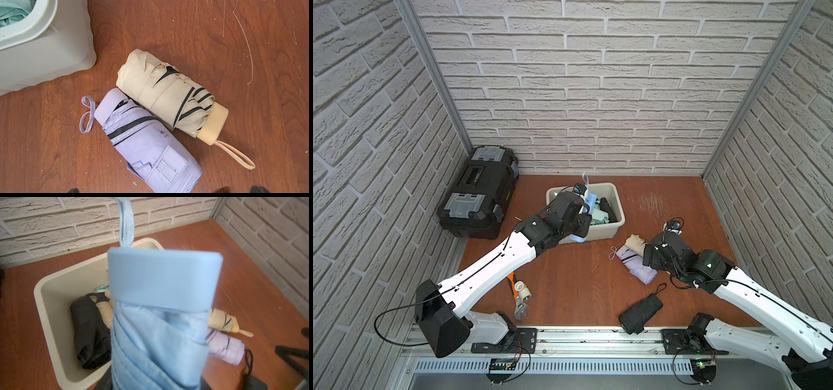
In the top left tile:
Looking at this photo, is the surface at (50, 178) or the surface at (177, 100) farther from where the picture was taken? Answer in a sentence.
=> The surface at (50, 178) is more distant.
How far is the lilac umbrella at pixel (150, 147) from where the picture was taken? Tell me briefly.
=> 22.3cm or so.
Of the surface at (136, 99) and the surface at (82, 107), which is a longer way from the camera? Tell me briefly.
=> The surface at (82, 107).
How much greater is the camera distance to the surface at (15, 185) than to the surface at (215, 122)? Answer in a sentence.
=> The surface at (15, 185) is 6.6cm farther back.
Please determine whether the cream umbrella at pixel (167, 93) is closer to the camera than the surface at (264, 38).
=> yep
